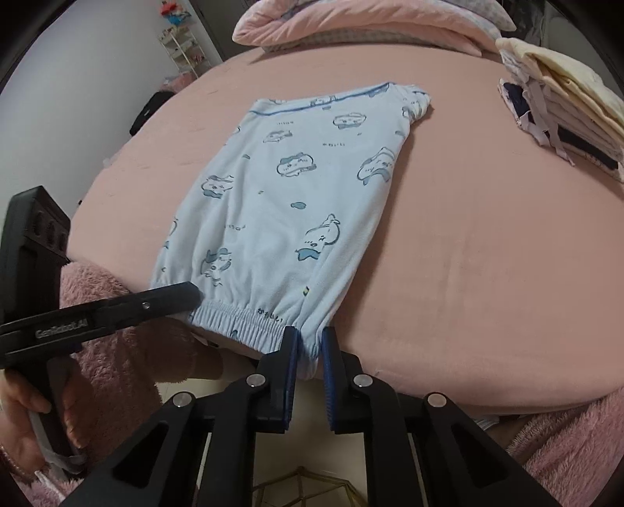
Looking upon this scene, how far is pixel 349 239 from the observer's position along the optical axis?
0.515ft

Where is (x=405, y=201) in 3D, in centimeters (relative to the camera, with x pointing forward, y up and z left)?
(19.4, 5.8, -8.2)

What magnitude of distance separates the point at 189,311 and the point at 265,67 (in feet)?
2.715

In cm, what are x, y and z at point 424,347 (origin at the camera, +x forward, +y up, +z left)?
(13.9, -5.2, -7.4)

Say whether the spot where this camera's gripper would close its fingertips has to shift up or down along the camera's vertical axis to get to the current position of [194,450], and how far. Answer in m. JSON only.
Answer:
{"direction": "down", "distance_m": 0.021}

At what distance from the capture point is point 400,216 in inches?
7.42

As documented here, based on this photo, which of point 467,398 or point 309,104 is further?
point 309,104

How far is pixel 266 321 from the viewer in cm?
14.5

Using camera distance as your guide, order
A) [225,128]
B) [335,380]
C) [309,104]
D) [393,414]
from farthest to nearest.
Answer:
1. [225,128]
2. [309,104]
3. [335,380]
4. [393,414]

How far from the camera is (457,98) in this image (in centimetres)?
25.4

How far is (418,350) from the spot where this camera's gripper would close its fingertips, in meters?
0.071

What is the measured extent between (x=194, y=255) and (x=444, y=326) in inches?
7.79

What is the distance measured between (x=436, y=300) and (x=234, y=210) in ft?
0.596

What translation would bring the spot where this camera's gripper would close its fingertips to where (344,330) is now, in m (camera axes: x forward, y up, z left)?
(0.032, -0.007, -0.022)

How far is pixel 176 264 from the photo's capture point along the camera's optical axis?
18.1 cm

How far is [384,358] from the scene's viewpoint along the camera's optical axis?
144mm

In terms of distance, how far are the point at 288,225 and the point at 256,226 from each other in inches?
1.13

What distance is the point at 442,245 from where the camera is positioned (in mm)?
166

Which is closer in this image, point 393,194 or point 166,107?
point 393,194

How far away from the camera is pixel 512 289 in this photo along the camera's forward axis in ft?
0.433

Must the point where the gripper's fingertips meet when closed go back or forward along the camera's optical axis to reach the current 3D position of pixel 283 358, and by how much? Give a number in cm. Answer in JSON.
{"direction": "back", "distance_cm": 3.5}

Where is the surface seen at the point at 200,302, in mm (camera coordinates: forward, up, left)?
(162, -25, 81)

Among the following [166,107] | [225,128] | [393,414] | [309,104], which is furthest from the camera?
[166,107]

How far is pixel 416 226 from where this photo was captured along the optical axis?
0.180 meters

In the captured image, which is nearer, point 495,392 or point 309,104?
point 495,392

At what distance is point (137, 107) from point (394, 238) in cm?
248.3

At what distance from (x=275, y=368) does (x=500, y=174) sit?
263mm
